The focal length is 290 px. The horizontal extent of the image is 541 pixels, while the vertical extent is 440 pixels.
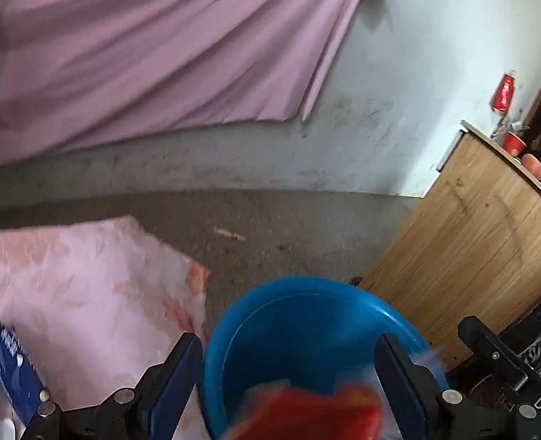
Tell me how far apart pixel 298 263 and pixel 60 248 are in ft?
3.004

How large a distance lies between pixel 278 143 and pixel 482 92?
1813 mm

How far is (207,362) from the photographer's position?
206 millimetres

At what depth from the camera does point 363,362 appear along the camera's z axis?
330mm

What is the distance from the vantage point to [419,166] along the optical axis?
196.4cm

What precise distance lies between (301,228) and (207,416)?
1.105 meters

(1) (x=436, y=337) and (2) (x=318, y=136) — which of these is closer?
(1) (x=436, y=337)

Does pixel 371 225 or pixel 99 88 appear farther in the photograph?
pixel 371 225

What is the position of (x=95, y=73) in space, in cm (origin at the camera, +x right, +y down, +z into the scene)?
(-50.4, -44.4, 65.2)

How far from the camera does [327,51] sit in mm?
951

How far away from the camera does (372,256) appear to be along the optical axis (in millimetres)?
1301

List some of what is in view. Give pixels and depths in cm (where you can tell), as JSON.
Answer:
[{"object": "light red carton", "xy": [308, 427]}, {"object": "blue basin", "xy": [278, 308], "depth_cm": 30.2}]

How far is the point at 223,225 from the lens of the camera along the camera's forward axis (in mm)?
1089

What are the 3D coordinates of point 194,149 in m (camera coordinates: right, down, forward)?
(-0.292, -0.276, 1.080)

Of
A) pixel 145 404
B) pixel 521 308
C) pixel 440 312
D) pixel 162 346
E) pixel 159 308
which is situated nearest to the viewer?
pixel 145 404

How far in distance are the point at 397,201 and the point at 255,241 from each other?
1.350m

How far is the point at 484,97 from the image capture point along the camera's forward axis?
174.1cm

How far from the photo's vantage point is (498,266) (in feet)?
1.676
